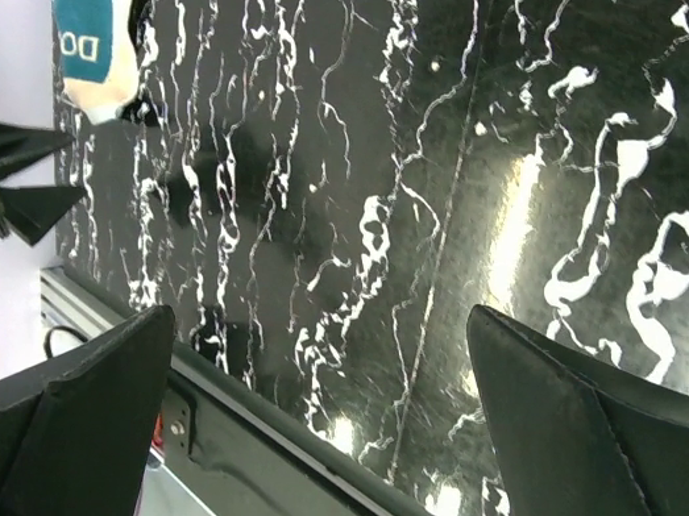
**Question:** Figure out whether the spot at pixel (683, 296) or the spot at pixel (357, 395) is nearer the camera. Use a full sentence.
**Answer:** Between the spot at pixel (357, 395) and the spot at pixel (683, 296), the one closer to the camera is the spot at pixel (683, 296).

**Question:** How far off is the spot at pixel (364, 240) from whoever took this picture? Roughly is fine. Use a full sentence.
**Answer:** In this image, the depth of the spot at pixel (364, 240) is roughly 36cm.

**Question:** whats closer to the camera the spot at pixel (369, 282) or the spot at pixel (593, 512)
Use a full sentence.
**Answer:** Comparing the spot at pixel (369, 282) with the spot at pixel (593, 512), the nearer to the camera is the spot at pixel (593, 512).

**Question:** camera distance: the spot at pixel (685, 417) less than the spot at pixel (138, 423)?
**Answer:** yes

